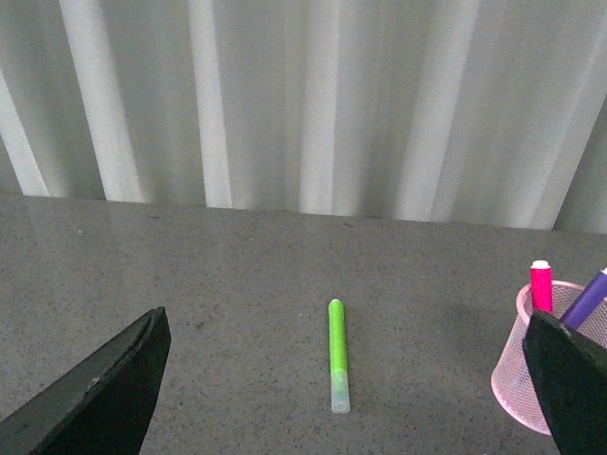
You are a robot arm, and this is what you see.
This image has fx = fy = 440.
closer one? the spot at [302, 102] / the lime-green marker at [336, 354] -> the lime-green marker at [336, 354]
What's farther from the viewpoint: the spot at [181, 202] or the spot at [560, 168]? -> Probably the spot at [181, 202].
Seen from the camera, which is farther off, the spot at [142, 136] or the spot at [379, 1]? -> The spot at [142, 136], it's more distant.
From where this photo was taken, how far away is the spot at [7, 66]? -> The spot at [7, 66] sits about 570 mm away.
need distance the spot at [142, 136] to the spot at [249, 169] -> The distance is about 161 mm.
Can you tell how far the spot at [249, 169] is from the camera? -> 653 mm or so.
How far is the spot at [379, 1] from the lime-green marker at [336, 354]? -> Close to 407 mm.
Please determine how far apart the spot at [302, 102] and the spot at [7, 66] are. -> roughly 386 mm
